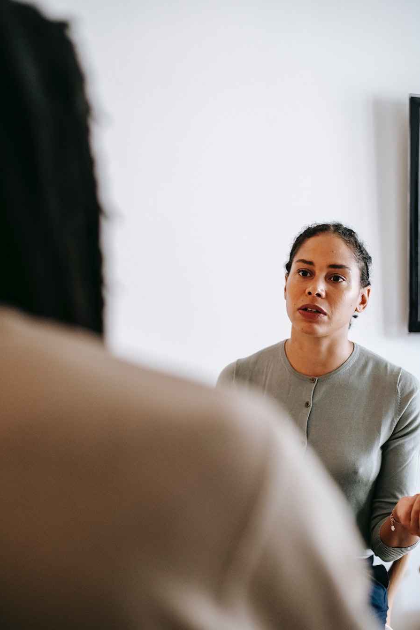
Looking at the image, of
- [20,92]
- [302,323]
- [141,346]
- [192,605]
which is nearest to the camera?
[192,605]

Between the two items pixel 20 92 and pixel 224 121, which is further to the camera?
pixel 224 121

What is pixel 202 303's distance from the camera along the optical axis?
2.01 meters

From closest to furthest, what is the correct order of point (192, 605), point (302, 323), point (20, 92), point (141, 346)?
point (192, 605) → point (20, 92) → point (302, 323) → point (141, 346)

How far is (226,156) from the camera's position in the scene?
80.6 inches

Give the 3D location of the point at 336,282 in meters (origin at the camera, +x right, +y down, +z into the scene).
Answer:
(0.33, -0.08, 1.53)

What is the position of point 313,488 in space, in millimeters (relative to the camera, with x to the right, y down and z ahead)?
(49, 82, 280)

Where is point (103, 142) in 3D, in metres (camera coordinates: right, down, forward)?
(-0.33, -0.54, 1.85)

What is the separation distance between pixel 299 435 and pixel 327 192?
1075 millimetres

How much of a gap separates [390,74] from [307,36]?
37cm

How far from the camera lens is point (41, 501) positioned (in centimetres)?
28

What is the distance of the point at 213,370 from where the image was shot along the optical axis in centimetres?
202

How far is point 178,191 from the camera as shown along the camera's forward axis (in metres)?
1.98

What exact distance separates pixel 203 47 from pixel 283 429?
1970mm

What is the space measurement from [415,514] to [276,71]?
1576mm

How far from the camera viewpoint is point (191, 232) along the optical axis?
78.7 inches

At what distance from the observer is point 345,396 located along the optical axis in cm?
148

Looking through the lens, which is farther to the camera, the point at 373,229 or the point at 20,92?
the point at 373,229

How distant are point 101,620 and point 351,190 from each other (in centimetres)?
212

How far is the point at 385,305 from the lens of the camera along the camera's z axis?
2.25 metres

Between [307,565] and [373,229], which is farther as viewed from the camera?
[373,229]

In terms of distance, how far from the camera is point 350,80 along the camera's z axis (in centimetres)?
220

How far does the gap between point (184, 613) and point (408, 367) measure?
7.13ft
